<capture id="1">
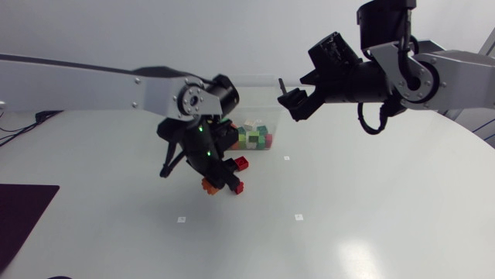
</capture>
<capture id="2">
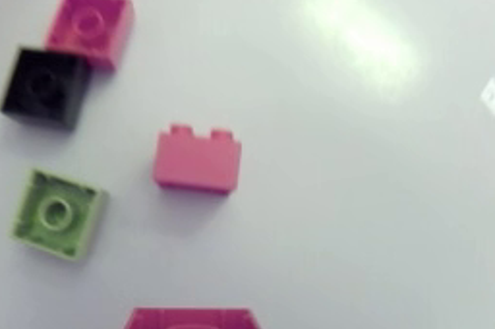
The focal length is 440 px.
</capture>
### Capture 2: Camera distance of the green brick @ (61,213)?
183 millimeters.

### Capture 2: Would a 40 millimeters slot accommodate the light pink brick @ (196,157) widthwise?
Yes.

